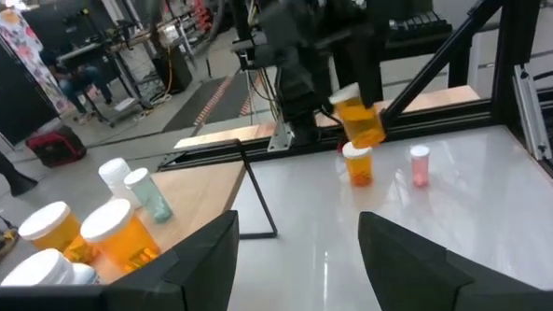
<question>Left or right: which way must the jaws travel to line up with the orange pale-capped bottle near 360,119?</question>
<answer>right</answer>
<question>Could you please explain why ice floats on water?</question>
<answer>Ice floats because water expands as it freezes, making ice less dense than liquid water.</answer>
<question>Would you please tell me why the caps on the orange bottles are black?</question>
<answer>They're actually white, not black.</answer>
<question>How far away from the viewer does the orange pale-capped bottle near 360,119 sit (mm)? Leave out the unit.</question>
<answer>334</answer>
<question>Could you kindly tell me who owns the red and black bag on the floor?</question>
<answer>I'm afraid the photo can't show who owns the bag.</answer>
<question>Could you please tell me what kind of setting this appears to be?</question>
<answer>A robotics lab or workshop</answer>
